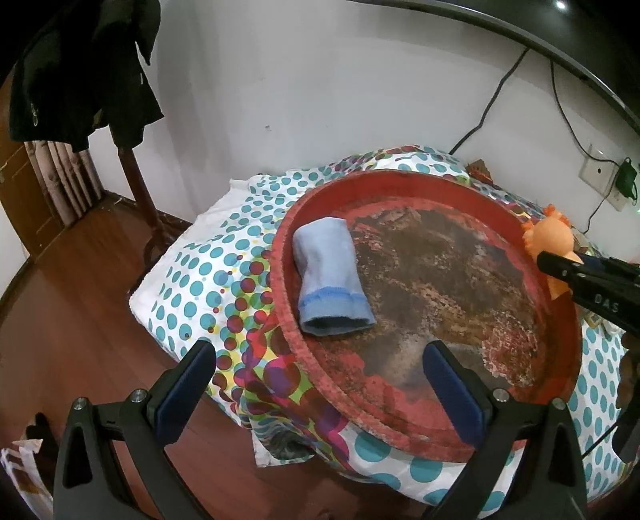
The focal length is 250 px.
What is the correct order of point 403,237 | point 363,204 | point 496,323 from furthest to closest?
point 363,204 > point 403,237 > point 496,323

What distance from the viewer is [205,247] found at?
393 millimetres

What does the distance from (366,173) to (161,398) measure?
0.294 m

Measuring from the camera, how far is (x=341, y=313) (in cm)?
15.3

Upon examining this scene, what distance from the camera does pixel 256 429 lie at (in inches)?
9.77

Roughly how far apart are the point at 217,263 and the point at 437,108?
48.4 cm

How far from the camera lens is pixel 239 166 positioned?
2.251 ft

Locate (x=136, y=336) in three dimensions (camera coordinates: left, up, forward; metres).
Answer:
(0.735, -0.260, 0.767)

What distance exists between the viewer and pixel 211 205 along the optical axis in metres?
0.887

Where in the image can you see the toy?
(552,236)

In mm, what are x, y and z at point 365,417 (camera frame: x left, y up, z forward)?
(-24, -74, 108)

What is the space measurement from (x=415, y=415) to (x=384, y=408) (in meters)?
0.023

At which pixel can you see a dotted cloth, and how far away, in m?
(208, 272), 0.353 m

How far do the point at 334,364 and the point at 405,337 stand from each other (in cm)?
6.0

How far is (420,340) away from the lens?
17.8cm

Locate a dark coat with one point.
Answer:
(80, 72)

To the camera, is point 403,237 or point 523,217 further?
point 523,217

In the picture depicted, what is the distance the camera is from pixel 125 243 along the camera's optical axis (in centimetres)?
111.8

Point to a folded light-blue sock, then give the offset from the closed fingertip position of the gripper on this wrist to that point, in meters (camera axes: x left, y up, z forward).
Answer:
(330, 276), offset (-0.008, 0.031, 0.034)

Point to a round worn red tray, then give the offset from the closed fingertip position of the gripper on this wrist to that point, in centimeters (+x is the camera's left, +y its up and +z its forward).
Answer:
(400, 184), offset (-10.9, 15.0, 17.0)

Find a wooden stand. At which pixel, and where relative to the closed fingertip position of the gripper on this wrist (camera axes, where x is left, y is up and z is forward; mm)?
(138, 184), offset (628, 338, 520)

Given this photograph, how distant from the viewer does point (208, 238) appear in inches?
17.83

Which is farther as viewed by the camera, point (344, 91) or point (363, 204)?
point (344, 91)
